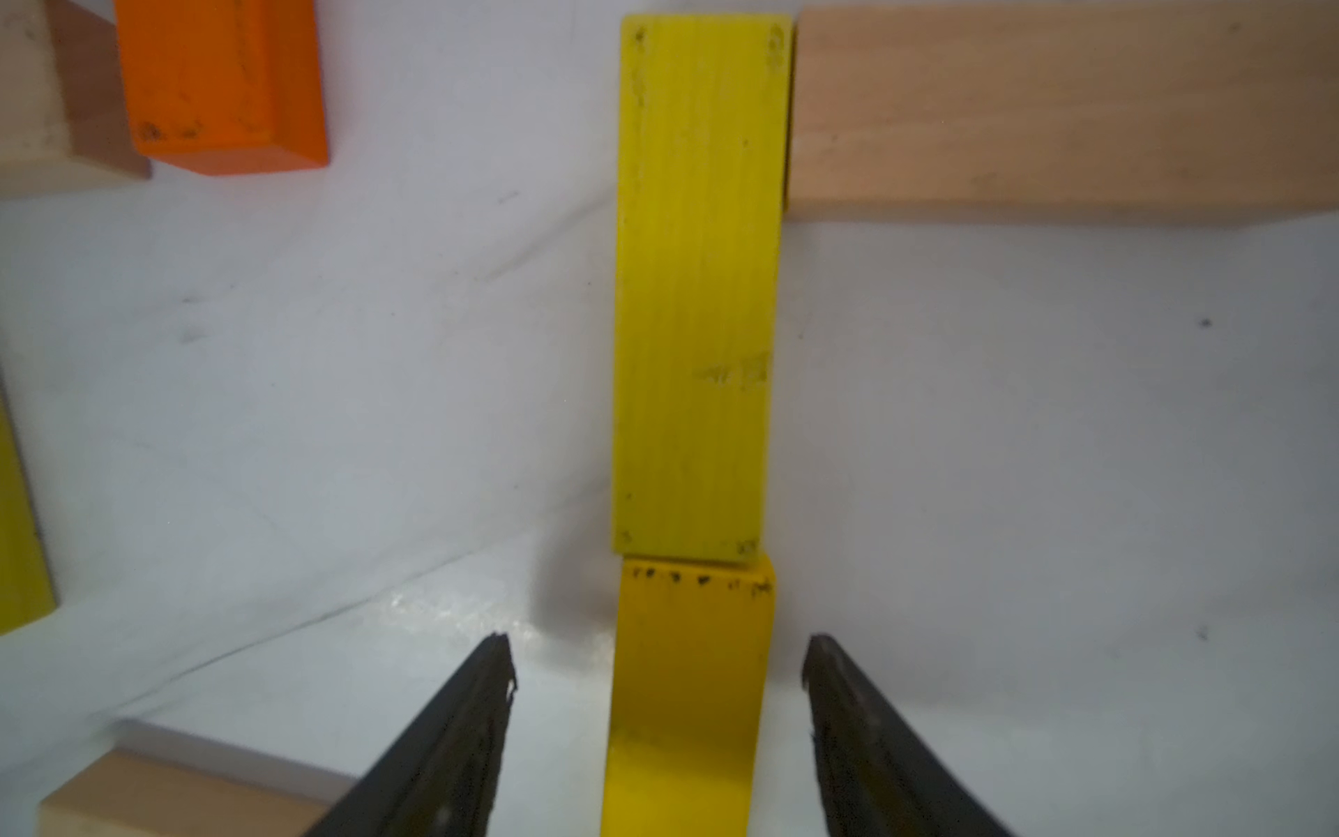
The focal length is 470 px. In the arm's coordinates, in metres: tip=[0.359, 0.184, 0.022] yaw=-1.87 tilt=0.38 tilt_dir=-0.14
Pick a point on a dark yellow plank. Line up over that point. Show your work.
Dark yellow plank: at (689, 696)
Where the gripper would land: (657, 669)
Gap right in the picture ≈ 0.007 m
Gap up in the picture ≈ -0.002 m
Picture right, in the arm's axes = (cos(yaw), sin(yaw)) = (cos(-1.87), sin(-1.87)) = (-0.295, -0.956)
Picture up, in the arm's axes = (-sin(yaw), cos(yaw)) = (0.956, -0.295)
Move = gap right × picture right + gap up × picture up = 0.007 × (-0.295, -0.956) + (-0.002) × (0.956, -0.295) = (-0.004, -0.006) m
Goal = tip + move = (0.359, 0.184) + (-0.004, -0.006) = (0.355, 0.178) m
Distance to move = √((-0.004)² + (-0.006)²) = 0.007 m
Already lined up (within 0.02 m)? 0.007 < 0.02, so yes
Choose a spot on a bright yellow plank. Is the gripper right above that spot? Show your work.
Bright yellow plank: at (695, 289)
Where the gripper would land: (657, 669)
Gap right in the picture ≈ 0.007 m
Gap up in the picture ≈ 0.069 m
Picture right, in the arm's axes = (cos(yaw), sin(yaw)) = (cos(-1.87), sin(-1.87)) = (-0.295, -0.956)
Picture up, in the arm's axes = (-sin(yaw), cos(yaw)) = (0.956, -0.295)
Move = gap right × picture right + gap up × picture up = 0.007 × (-0.295, -0.956) + 0.069 × (0.956, -0.295) = (0.064, -0.027) m
Goal = tip + move = (0.359, 0.184) + (0.064, -0.027) = (0.423, 0.157) m
Distance to move = √(0.064² + (-0.027)²) = 0.069 m
Lined up (within 0.02 m)? 0.069 ≥ 0.02, so no
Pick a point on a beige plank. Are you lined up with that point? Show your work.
Beige plank: at (1049, 107)
Where the gripper would land: (657, 669)
Gap right in the picture ≈ 0.063 m
Gap up in the picture ≈ 0.097 m
Picture right, in the arm's axes = (cos(yaw), sin(yaw)) = (cos(-1.87), sin(-1.87)) = (-0.295, -0.956)
Picture up, in the arm's axes = (-sin(yaw), cos(yaw)) = (0.956, -0.295)
Move = gap right × picture right + gap up × picture up = 0.063 × (-0.295, -0.956) + 0.097 × (0.956, -0.295) = (0.074, -0.089) m
Goal = tip + move = (0.359, 0.184) + (0.074, -0.089) = (0.433, 0.095) m
Distance to move = √(0.074² + (-0.089)²) = 0.116 m
Lined up (within 0.02 m)? 0.116 ≥ 0.02, so no
